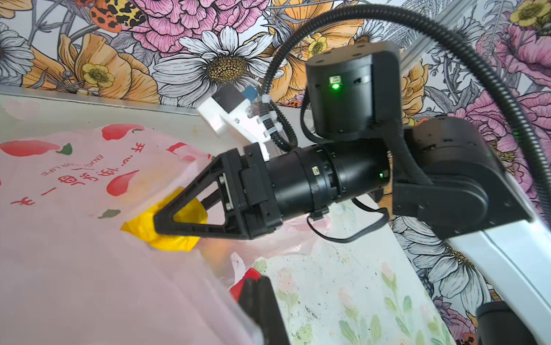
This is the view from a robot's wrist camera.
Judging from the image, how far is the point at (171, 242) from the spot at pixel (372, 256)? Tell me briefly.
That's roughly 25.0 inches.

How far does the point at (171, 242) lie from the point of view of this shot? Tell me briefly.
Roughly 8.0 inches.

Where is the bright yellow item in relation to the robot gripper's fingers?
Between the fingers

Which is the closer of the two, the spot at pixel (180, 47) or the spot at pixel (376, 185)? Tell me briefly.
the spot at pixel (376, 185)

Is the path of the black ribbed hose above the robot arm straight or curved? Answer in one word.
Curved

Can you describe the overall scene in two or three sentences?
A black and white robot arm works above a pale tabletop decorated with a faint leafy pattern. A thin pink plastic bag with red printing covers the left side. The background is covered with a bold pattern of large, colourful flowers.

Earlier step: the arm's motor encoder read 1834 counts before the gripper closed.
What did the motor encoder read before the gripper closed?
The motor encoder read 1834 counts.

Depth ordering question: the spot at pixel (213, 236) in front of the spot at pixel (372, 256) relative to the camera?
yes

